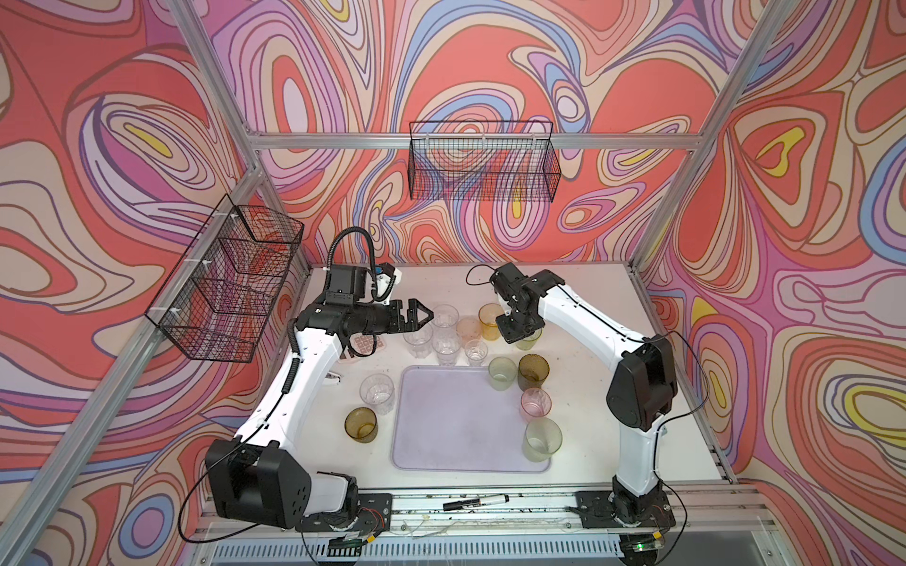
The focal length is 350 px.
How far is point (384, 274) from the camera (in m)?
0.710
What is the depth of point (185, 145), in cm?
72.0
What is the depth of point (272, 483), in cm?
39.6
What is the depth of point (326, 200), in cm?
106.8
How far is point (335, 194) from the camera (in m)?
1.051
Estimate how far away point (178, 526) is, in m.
0.388
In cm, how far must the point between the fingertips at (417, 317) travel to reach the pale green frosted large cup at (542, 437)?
42.2
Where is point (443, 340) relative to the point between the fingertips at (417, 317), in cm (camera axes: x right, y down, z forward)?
5.2, 7.9, 21.1
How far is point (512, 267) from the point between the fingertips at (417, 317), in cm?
23.9
